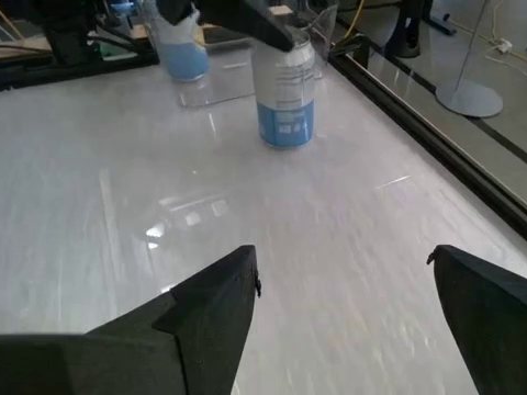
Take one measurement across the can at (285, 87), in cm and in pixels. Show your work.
Real span ≈ 6.1 cm
Edge pixels: (255, 87), (313, 87)
Span in the image = 313 - 255 = 58 px
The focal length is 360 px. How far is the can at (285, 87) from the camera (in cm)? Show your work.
Distance from the camera = focal length * real span / span in the image = 360 * 6.1 / 58 = 37.9 cm
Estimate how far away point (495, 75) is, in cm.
256.3
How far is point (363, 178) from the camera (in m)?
0.398
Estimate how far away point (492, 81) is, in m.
2.492
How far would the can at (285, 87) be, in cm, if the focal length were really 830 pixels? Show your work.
Distance from the camera = focal length * real span / span in the image = 830 * 6.1 / 58 = 87.3 cm
